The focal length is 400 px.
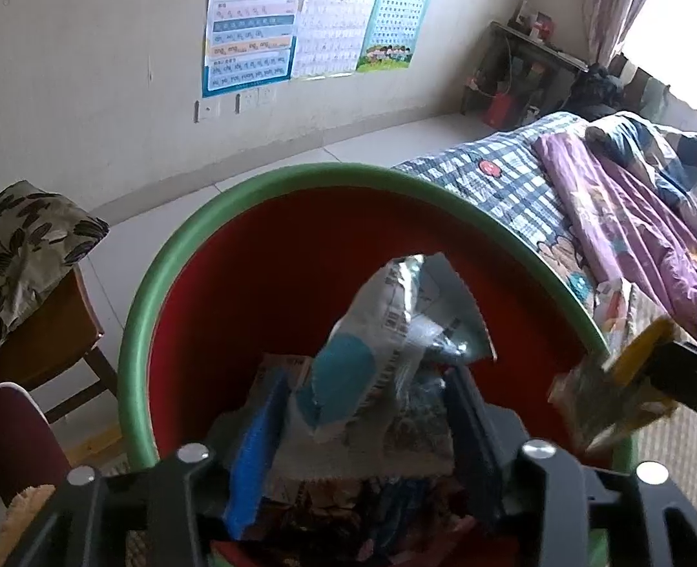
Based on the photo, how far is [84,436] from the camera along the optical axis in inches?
29.61

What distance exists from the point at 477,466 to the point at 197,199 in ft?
5.137

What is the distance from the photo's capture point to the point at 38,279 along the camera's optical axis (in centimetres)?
55.7

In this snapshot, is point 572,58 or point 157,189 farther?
point 572,58

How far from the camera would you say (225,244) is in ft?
0.638

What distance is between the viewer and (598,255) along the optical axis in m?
0.906

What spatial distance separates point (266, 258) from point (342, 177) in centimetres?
6.5

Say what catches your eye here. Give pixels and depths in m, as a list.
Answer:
- wall posters (308,19): 1.279 m
- green-rimmed red bin (192,271): 0.177 m
- crumpled white-and-teal snack wrapper (373,368): 0.105 m

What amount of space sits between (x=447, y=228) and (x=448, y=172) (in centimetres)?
81.8

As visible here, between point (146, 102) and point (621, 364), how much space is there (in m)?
1.380

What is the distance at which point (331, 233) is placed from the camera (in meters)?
0.242

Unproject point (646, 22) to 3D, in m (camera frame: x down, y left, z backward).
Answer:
(-1.695, -1.912, -1.603)

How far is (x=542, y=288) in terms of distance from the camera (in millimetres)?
222

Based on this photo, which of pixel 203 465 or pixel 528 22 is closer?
pixel 203 465

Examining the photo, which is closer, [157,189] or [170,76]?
[170,76]

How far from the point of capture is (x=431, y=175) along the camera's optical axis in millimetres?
959

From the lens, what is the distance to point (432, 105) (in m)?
2.314

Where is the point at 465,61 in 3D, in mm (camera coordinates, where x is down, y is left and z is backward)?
(-1434, -738, -2202)
